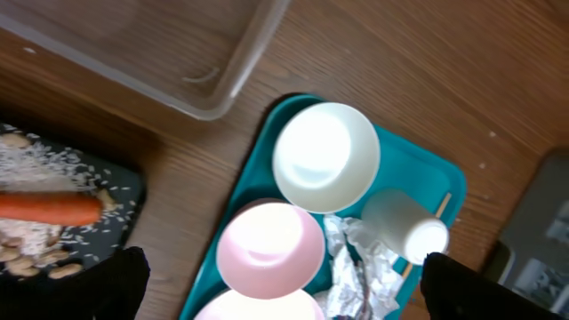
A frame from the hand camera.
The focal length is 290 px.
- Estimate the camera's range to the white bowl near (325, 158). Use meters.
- 0.346 m
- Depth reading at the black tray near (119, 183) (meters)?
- 0.304 m
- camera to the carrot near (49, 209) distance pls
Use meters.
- 0.271 m
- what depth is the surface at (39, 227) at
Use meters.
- 0.294 m
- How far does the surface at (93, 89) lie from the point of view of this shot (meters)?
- 0.282 m
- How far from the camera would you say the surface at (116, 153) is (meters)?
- 0.300 m
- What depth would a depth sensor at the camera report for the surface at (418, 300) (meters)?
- 0.456 m
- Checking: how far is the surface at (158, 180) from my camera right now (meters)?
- 0.317 m
